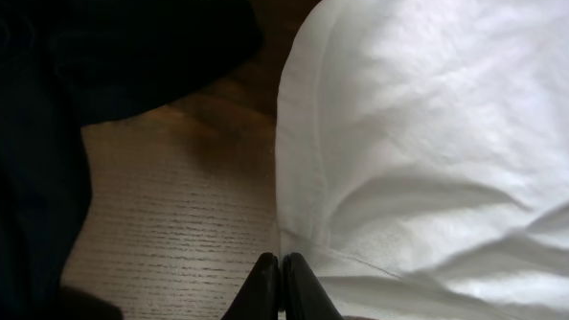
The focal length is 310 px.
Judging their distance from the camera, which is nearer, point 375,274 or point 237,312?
point 237,312

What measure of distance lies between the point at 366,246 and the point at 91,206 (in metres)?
0.160

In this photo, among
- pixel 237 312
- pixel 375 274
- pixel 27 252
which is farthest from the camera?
pixel 375 274

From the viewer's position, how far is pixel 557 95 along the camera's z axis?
0.204 metres

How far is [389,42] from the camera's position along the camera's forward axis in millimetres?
181

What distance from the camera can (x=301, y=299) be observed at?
66 millimetres

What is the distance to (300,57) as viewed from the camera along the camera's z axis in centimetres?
17.5

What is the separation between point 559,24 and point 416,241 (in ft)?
0.547

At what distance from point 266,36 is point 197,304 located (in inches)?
6.36

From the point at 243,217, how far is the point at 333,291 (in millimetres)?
71

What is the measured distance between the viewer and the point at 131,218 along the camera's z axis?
174 mm

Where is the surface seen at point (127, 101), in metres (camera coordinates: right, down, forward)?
(-0.080, -0.030, 0.156)

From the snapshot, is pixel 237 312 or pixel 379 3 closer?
pixel 237 312

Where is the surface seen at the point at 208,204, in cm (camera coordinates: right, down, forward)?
(-4.4, 2.6, 18.0)

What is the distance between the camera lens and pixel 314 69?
6.89 inches

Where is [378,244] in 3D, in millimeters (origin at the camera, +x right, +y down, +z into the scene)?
(58, 52, 191)

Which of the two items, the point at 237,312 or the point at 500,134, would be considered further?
the point at 500,134

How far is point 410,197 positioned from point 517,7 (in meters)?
0.136

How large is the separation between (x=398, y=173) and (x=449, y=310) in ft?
0.330

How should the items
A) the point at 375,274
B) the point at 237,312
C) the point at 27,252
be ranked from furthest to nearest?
the point at 375,274, the point at 27,252, the point at 237,312

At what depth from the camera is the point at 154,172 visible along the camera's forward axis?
173 mm

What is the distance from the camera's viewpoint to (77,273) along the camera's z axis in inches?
6.77

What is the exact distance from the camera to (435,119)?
0.194m
